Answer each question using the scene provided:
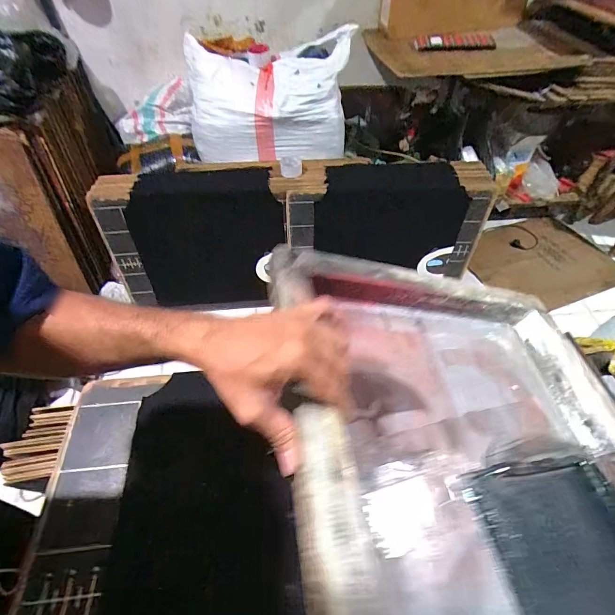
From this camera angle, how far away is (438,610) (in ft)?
0.887

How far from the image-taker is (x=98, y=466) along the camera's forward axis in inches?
20.62

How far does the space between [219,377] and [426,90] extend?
67.11 inches

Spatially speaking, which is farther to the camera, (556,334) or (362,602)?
(556,334)

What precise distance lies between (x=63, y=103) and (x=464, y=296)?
173.4 centimetres

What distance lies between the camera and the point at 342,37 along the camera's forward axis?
1.234 m

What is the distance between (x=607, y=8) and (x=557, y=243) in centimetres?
117.3

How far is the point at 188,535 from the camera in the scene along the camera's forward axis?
48.0 cm

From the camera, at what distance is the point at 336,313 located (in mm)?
339

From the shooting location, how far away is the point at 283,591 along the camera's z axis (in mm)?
453

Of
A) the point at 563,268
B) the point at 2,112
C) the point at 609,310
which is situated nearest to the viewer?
the point at 2,112

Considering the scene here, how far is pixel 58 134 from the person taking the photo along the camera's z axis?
137.1 cm

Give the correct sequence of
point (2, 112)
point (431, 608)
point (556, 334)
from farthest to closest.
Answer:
1. point (2, 112)
2. point (556, 334)
3. point (431, 608)

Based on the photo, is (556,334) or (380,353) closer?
(380,353)

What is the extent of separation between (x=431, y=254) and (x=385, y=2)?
1.053m

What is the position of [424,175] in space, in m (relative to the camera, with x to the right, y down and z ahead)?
(0.451, -0.509, 1.343)

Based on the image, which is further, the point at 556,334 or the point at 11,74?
the point at 11,74

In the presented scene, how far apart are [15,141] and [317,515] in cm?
158.3

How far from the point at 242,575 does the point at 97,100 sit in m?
2.137

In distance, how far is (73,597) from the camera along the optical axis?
431 millimetres

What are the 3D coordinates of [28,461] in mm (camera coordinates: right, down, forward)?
(-548, 304, 687)

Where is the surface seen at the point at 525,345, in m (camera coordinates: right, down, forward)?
(0.353, 0.061, 0.566)

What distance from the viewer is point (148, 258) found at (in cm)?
146.9
